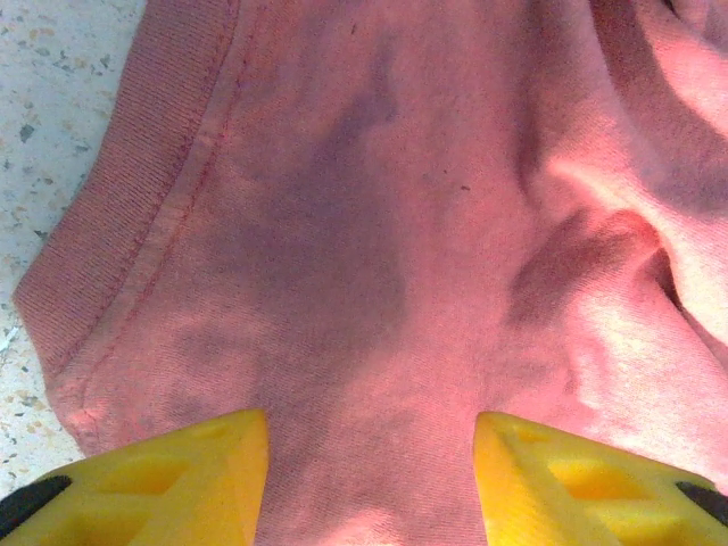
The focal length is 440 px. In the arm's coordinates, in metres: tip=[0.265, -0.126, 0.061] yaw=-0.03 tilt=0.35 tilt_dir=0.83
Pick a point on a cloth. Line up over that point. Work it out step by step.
Cloth: at (378, 222)
Spot straight below the gripper: (334, 348)
Gap right in the picture ≈ 0.014 m
Gap up in the picture ≈ 0.039 m
Picture right, in the arm's axes = (cos(yaw), sin(yaw)) = (cos(-0.03), sin(-0.03)) = (1.000, -0.030)
Picture up, in the arm's axes = (-sin(yaw), cos(yaw)) = (0.030, 1.000)
Move = gap right · picture right + gap up · picture up = 0.014 · (1.000, -0.030) + 0.039 · (0.030, 1.000) = (0.015, 0.039) m
New position = tip + move = (0.265, -0.126) + (0.015, 0.039) = (0.280, -0.087) m
Distance to move = √(0.015² + 0.039²) = 0.042 m
Lined up already (within 0.02 m)? 0.042 ≥ 0.02, so no
